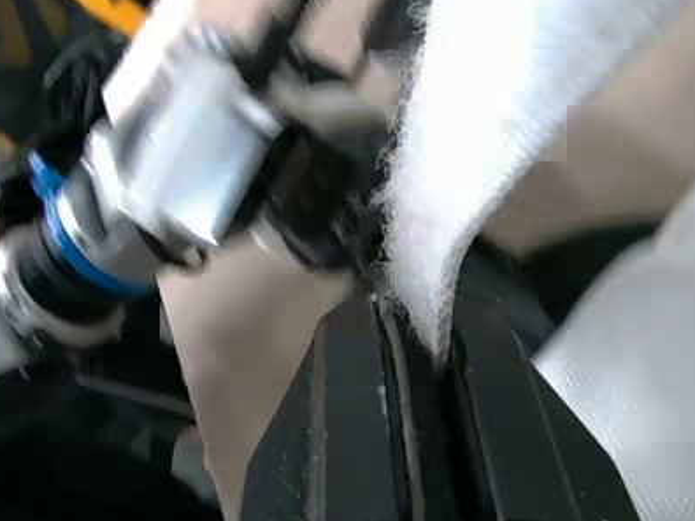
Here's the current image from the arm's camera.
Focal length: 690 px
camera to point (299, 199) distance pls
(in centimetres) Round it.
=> 21 centimetres
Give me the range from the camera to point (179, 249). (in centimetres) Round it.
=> 29 centimetres
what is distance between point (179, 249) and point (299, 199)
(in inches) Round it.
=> 4 inches
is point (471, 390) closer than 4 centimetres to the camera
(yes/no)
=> no
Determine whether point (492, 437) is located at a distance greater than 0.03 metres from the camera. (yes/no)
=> yes
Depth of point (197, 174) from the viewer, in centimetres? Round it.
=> 18 centimetres
